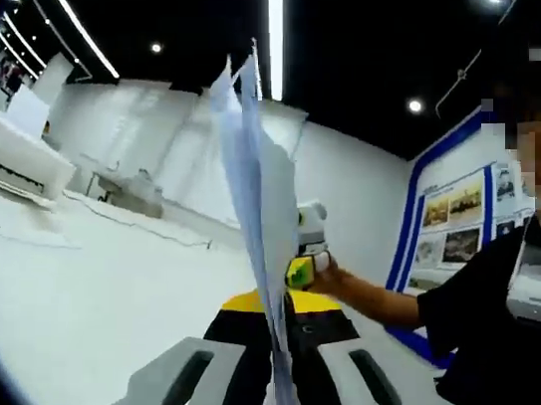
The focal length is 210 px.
[INFO] measured depth of the point at (400,177): 2.4m
[INFO] the point at (293,155) to the point at (108,237) straight line: 2.3m
[INFO] Euclidean the point at (400,177)–the point at (420,286): 1.5m
